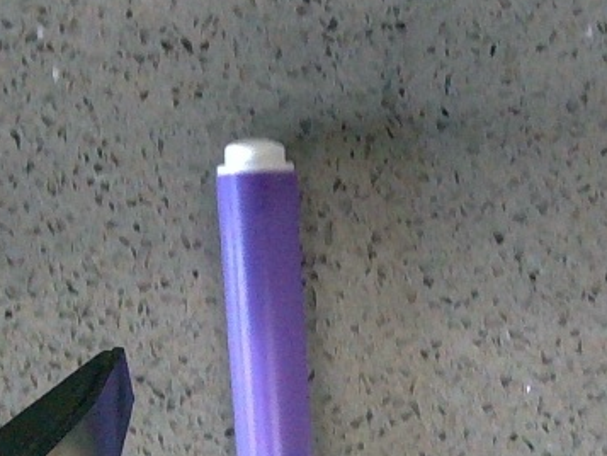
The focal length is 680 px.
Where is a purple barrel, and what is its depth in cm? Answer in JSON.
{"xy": [267, 414], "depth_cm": 13.3}
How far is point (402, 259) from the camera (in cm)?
14.3
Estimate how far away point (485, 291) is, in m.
0.143
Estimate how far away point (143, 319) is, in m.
0.145
